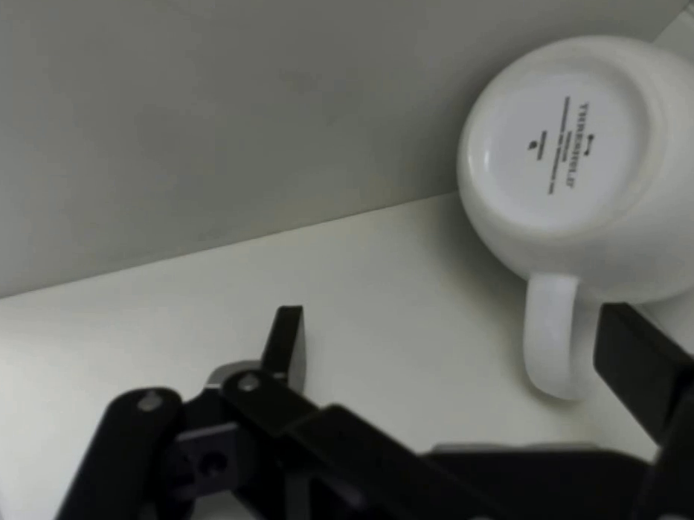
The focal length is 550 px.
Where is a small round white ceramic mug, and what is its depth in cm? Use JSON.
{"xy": [620, 171], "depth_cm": 16.6}
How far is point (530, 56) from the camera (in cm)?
18.4
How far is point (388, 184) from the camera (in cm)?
21.3
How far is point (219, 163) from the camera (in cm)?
14.3
